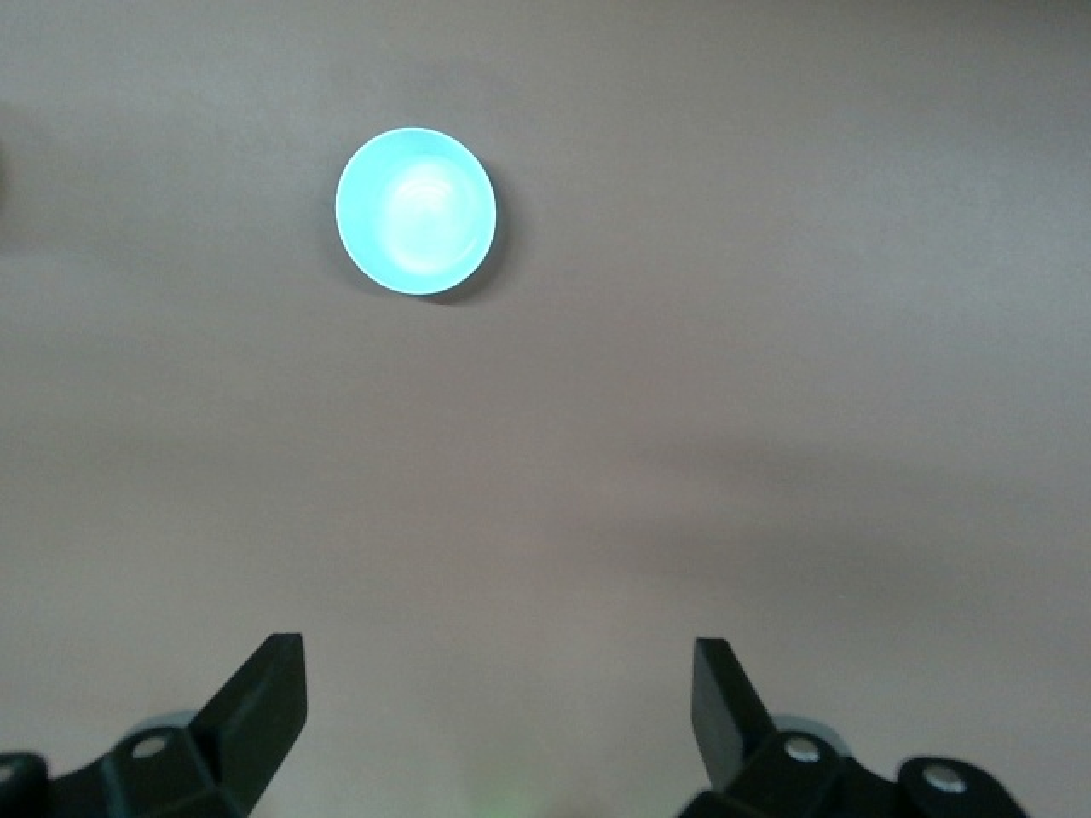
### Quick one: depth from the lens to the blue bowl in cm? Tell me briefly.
52.7 cm, roughly.

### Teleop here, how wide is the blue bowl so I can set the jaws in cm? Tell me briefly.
About 12.2 cm, judging by the image.

